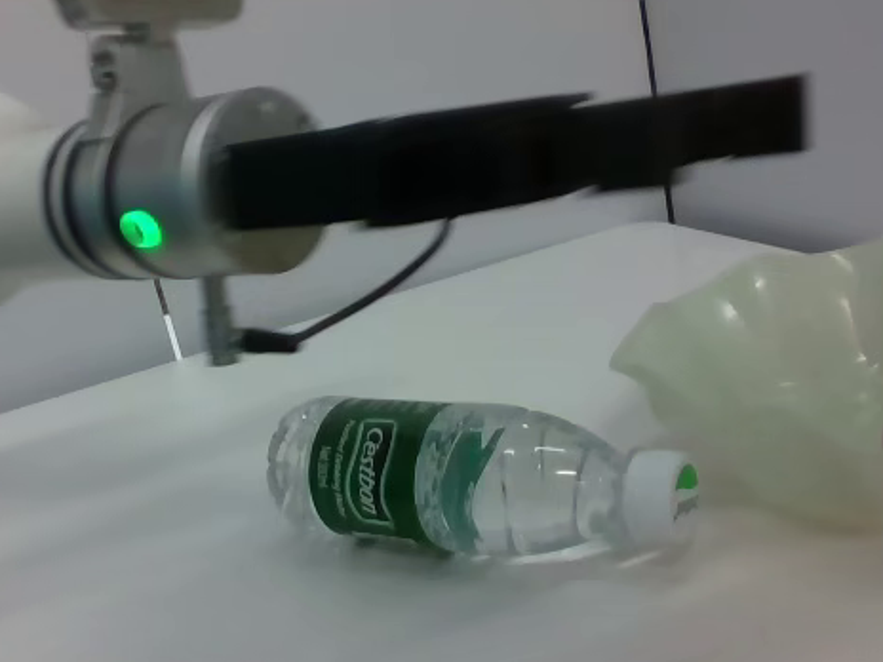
<question>Width of the bottle cap please. (in mm) Roughly is fine. Tell me briefly.</question>
<answer>Around 26 millimetres, I'd say.</answer>
<question>Give me the depth of the bottle cap. (in mm) Roughly is fine. Tell me briefly.</question>
<answer>Somewhere near 402 millimetres.</answer>
